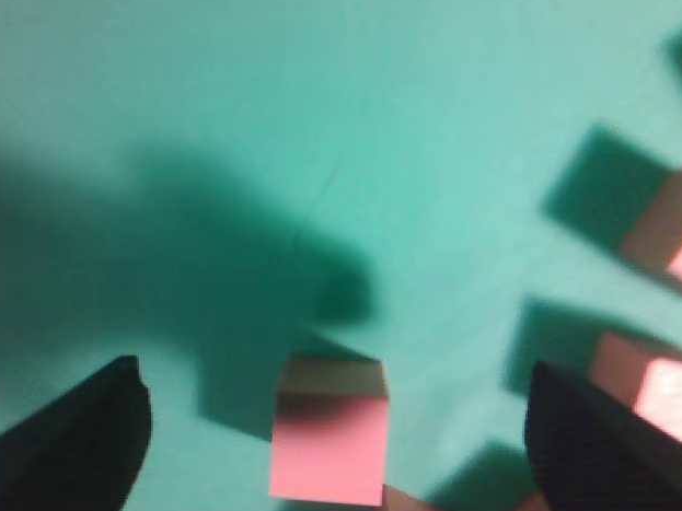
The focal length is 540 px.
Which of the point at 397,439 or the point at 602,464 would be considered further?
the point at 397,439

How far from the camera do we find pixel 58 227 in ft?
0.554

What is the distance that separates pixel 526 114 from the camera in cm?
16.2

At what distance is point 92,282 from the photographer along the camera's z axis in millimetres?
171

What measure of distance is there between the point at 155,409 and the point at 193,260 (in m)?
0.068

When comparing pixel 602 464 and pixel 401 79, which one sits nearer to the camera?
pixel 602 464

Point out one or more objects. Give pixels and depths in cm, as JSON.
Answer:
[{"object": "cube", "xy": [328, 454], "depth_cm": 13.3}]

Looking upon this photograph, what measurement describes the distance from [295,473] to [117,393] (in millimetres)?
54

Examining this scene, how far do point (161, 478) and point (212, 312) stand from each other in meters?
0.057

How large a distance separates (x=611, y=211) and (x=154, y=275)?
0.469 feet

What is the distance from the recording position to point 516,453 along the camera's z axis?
0.114m

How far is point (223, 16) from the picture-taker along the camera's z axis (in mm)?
160

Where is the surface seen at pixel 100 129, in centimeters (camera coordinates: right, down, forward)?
(-7.4, -3.9, 16.5)

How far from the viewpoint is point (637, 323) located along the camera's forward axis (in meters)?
0.170

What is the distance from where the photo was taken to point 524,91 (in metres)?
0.161

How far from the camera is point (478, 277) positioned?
169 mm

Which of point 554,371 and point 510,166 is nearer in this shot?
point 554,371

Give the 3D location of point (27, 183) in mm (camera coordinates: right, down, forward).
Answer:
(-97, -22, 167)
